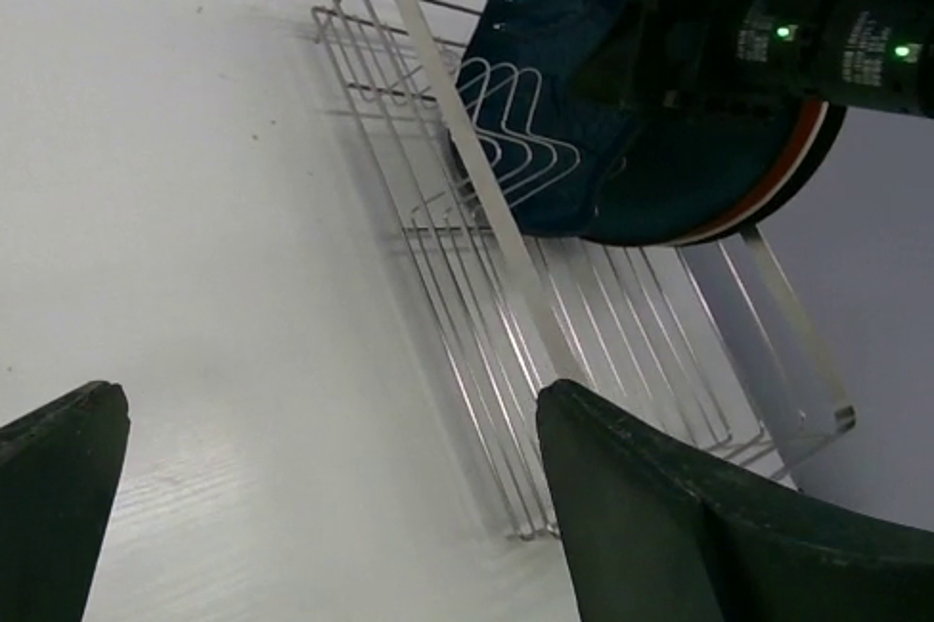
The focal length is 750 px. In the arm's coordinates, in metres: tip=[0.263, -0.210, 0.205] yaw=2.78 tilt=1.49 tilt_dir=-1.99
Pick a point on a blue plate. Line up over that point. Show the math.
Blue plate: pixel (548, 56)
Spot straight below the gripper: (59, 587)
Offset right in the image ≈ 0.212 m
Offset up in the image ≈ 0.342 m
Image right, in the arm's axes = (cos(yaw), sin(yaw)) = (cos(2.78), sin(2.78)) = (-0.935, 0.354)
Image up, in the arm's axes = (-sin(yaw), cos(yaw)) = (-0.354, -0.935)
Move = offset right * image right + offset up * image up = 0.212 * (-0.935, 0.354) + 0.342 * (-0.354, -0.935) = (-0.319, -0.245) m
Target = tip + move = (0.263, -0.210) + (-0.319, -0.245) = (-0.056, -0.455) m
Distance to move = sqrt((-0.319)^2 + (-0.245)^2) = 0.402 m
Lined up already (within 0.02 m)? 0.402 >= 0.02, so no
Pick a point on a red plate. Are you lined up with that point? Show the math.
Red plate: pixel (806, 161)
Spot straight below the gripper: (59, 587)
Offset right in the image ≈ 0.356 m
Offset up in the image ≈ 0.269 m
Image right, in the arm's axes = (cos(yaw), sin(yaw)) = (cos(2.78), sin(2.78)) = (-0.935, 0.354)
Image up, in the arm's axes = (-sin(yaw), cos(yaw)) = (-0.354, -0.935)
Move = offset right * image right + offset up * image up = 0.356 * (-0.935, 0.354) + 0.269 * (-0.354, -0.935) = (-0.428, -0.125) m
Target = tip + move = (0.263, -0.210) + (-0.428, -0.125) = (-0.165, -0.335) m
Distance to move = sqrt((-0.428)^2 + (-0.125)^2) = 0.446 m
Lined up (within 0.02 m)? 0.446 >= 0.02, so no
